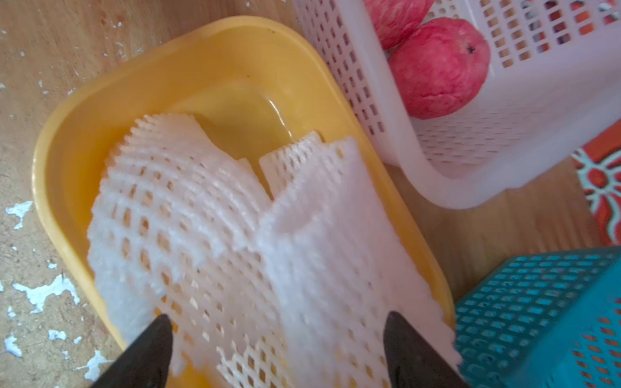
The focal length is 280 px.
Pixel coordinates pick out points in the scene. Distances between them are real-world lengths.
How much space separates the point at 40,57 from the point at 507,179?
300 mm

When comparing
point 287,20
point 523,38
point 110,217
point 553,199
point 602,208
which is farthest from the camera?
point 602,208

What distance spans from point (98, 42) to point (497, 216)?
39.2 centimetres

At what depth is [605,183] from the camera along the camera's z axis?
1.288ft

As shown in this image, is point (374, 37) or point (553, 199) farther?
point (553, 199)

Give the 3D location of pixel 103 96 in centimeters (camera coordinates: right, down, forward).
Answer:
(-10.4, -4.5, 12.4)

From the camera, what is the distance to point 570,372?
12.99 inches

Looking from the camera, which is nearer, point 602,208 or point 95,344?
point 95,344

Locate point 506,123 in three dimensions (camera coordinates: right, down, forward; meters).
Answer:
(0.140, -0.049, 0.215)

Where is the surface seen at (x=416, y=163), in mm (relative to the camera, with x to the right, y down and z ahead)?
(52, -15, 145)

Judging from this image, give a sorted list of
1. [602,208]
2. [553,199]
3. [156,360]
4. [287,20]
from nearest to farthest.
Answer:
[156,360] < [287,20] < [553,199] < [602,208]

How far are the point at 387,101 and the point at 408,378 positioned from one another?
10.5cm

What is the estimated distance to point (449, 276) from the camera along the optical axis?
0.29 meters

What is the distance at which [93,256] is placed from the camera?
0.394 ft

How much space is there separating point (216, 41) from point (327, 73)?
69mm

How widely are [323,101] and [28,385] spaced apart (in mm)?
243

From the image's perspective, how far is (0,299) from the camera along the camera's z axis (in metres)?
0.15

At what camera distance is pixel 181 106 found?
0.611 feet

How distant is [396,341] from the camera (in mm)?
94

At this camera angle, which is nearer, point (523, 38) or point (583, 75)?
point (583, 75)

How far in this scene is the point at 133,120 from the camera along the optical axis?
15.6 cm

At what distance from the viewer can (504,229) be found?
32.2 cm

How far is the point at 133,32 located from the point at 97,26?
0.02 meters
